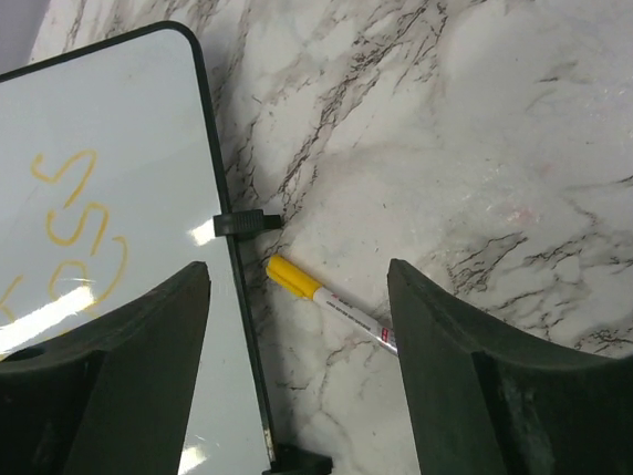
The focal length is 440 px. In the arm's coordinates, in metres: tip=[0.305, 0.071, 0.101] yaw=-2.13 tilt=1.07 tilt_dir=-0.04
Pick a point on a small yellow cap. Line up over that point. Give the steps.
Small yellow cap: pixel (297, 281)
Where the gripper would land: (424, 252)
Gap right in the picture: about -0.081 m
Gap up in the picture: about -0.021 m
Picture right, in the arm's axes = (cos(yaw), sin(yaw)) = (cos(-2.13), sin(-2.13)) = (-0.531, -0.848)
Picture up, in the arm's axes = (-sin(yaw), cos(yaw)) = (0.848, -0.531)
Move = gap right * picture right + gap up * picture up = -0.081 * (-0.531, -0.848) + (-0.021) * (0.848, -0.531) = (0.025, 0.080) m
New position = tip + move = (0.305, 0.071) + (0.025, 0.080) = (0.330, 0.151) m
Length of the move = sqrt(0.025^2 + 0.080^2) = 0.084 m
Lined up already (within 0.02 m)? 0.084 >= 0.02, so no
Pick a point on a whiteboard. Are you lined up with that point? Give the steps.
Whiteboard: pixel (93, 178)
Where the gripper would land: (424, 252)
Gap right in the picture: about -0.198 m
Gap up in the picture: about 0.043 m
Picture right, in the arm's axes = (cos(yaw), sin(yaw)) = (cos(-2.13), sin(-2.13)) = (-0.531, -0.848)
Picture up, in the arm's axes = (-sin(yaw), cos(yaw)) = (0.848, -0.531)
Move = gap right * picture right + gap up * picture up = -0.198 * (-0.531, -0.848) + 0.043 * (0.848, -0.531) = (0.142, 0.145) m
New position = tip + move = (0.305, 0.071) + (0.142, 0.145) = (0.447, 0.216) m
Length of the move = sqrt(0.142^2 + 0.145^2) = 0.203 m
Lined up (within 0.02 m)? 0.203 >= 0.02, so no
